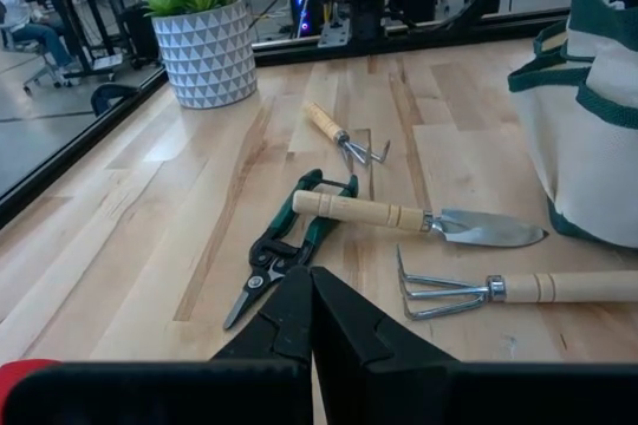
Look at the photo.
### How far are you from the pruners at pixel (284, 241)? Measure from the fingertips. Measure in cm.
18.8 cm.

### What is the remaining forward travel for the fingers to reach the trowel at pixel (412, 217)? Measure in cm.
15.6 cm.

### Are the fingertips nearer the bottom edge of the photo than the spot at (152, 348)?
No.

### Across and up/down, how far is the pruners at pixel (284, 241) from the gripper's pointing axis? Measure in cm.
Left 0.4 cm, then down 6.5 cm.

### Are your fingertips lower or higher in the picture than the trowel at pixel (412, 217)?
Lower.

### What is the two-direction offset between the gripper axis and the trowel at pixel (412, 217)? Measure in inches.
Right 3.4 in, then down 1.5 in.

